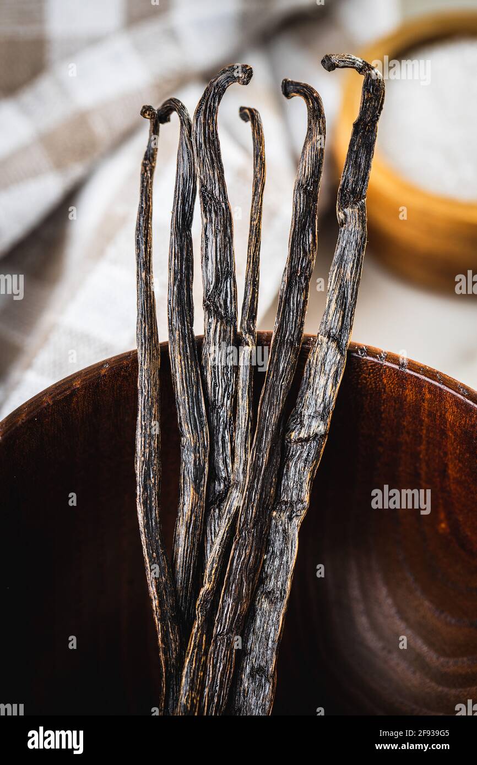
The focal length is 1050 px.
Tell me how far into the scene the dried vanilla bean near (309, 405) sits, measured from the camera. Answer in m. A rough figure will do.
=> About 0.21 meters
